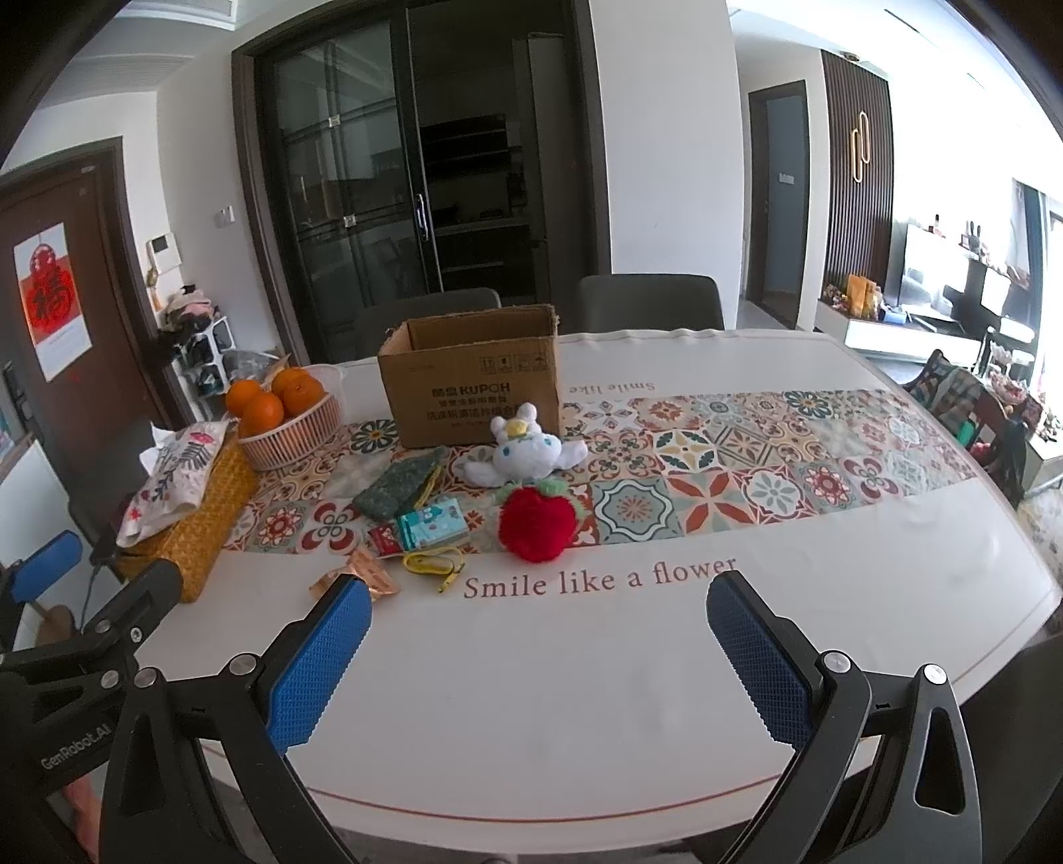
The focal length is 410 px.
- What is the depth value of the green patterned pouch seen at x=396, y=487? Give it in inches. Roughly is fine.
- 19 inches.
- Am I right that the red fluffy strawberry plush seen at x=535, y=521 is wider than 6.7 inches?
- No.
- I'd like the distance from the camera to the teal tissue pack seen at x=432, y=522. Give it in inches. Roughly is fine.
- 17 inches.
- From the camera, how far is the white plush toy seen at x=525, y=448? Give it in inches. Roughly is fine.
- 19 inches.
- depth check: the open cardboard box seen at x=475, y=385 vs the red fluffy strawberry plush seen at x=535, y=521, which is farther
- The open cardboard box.
